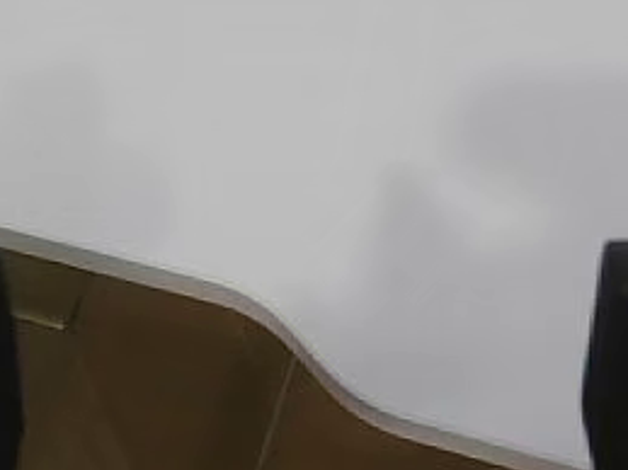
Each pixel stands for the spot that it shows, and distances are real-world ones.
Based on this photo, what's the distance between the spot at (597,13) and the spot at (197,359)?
My estimate is 76.6 centimetres.

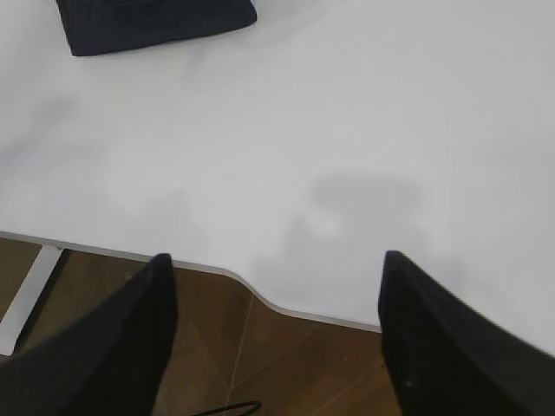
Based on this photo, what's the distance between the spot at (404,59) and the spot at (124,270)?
My estimate is 93.9 centimetres.

